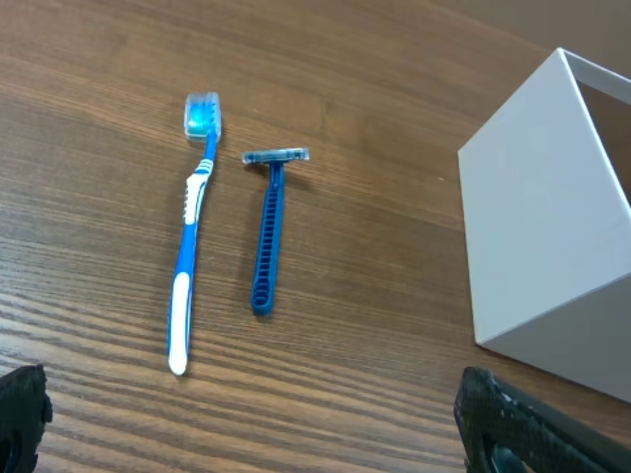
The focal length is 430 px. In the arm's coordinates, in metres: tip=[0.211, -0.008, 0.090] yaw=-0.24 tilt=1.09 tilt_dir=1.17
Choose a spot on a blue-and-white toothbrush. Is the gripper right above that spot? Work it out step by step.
Blue-and-white toothbrush: pixel (203, 116)
Spot straight below the gripper: (178, 455)
Offset right in the picture ≈ -0.008 m, after correcting for the viewing angle (in raw pixels, the point is right of the landing spot)
Offset up in the picture ≈ 0.200 m
Picture right, in the arm's axes = (cos(yaw), sin(yaw)) = (cos(-0.24), sin(-0.24)) = (0.971, -0.238)
Picture up, in the arm's axes = (-sin(yaw), cos(yaw)) = (0.238, 0.971)
Move = offset right × picture right + offset up × picture up = -0.008 × (0.971, -0.238) + 0.200 × (0.238, 0.971) = (0.040, 0.196) m
New position = tip + move = (0.211, -0.008) + (0.040, 0.196) = (0.251, 0.188) m
Length of the move = √(0.040² + 0.196²) = 0.200 m
Lined up (within 0.02 m)? 0.200 ≥ 0.02, so no
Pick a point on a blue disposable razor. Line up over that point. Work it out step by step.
Blue disposable razor: pixel (275, 158)
Spot straight below the gripper: (178, 455)
Offset right in the picture ≈ 0.042 m
Offset up in the picture ≈ 0.174 m
Picture right, in the arm's axes = (cos(yaw), sin(yaw)) = (cos(-0.24), sin(-0.24)) = (0.971, -0.238)
Picture up, in the arm's axes = (-sin(yaw), cos(yaw)) = (0.238, 0.971)
Move = offset right × picture right + offset up × picture up = 0.042 × (0.971, -0.238) + 0.174 × (0.238, 0.971) = (0.082, 0.159) m
New position = tip + move = (0.211, -0.008) + (0.082, 0.159) = (0.293, 0.151) m
Length of the move = √(0.082² + 0.159²) = 0.179 m
Lined up already (within 0.02 m)? 0.179 ≥ 0.02, so no
